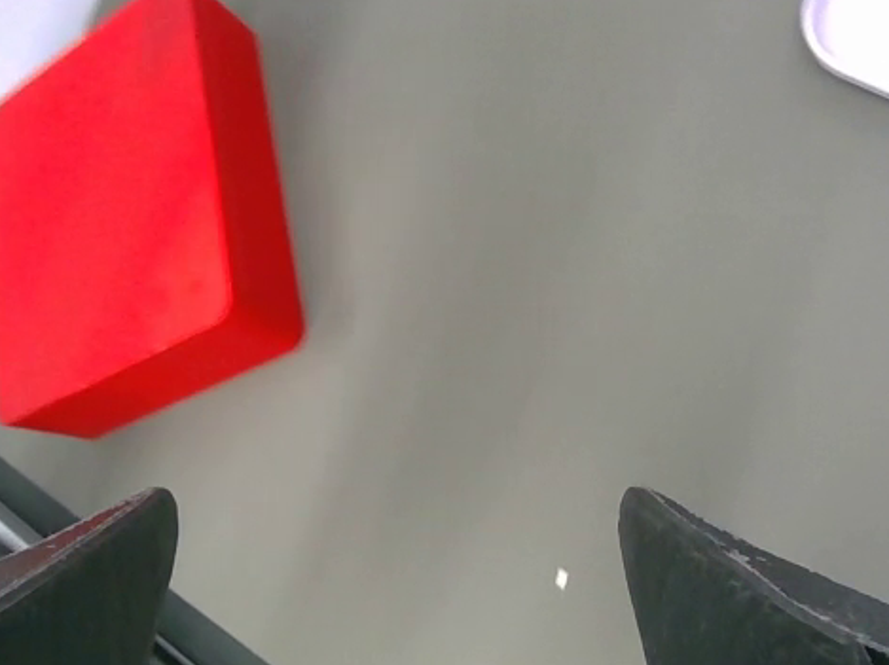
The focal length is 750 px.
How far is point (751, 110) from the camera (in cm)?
33.8
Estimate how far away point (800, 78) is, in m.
0.331
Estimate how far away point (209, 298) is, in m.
0.393
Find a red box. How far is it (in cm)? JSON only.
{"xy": [143, 281], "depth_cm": 42.2}
